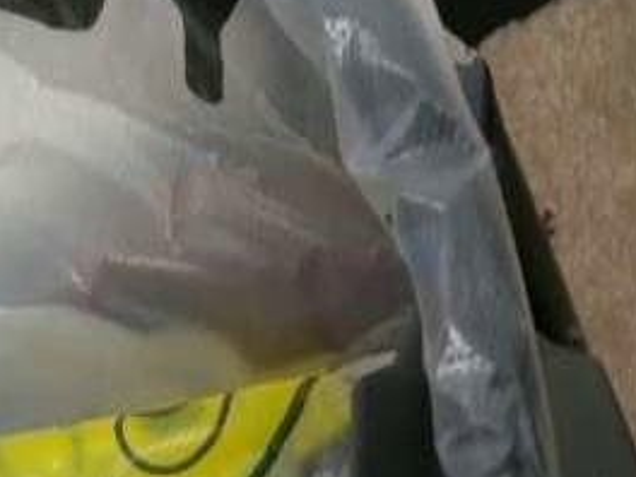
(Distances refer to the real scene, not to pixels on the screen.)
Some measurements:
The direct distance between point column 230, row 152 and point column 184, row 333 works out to 26 millimeters.
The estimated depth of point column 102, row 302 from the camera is 134 millimeters.
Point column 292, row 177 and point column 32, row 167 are 41 millimeters apart.
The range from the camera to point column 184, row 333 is 136 millimeters.
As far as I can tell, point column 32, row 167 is 127 millimeters from the camera.
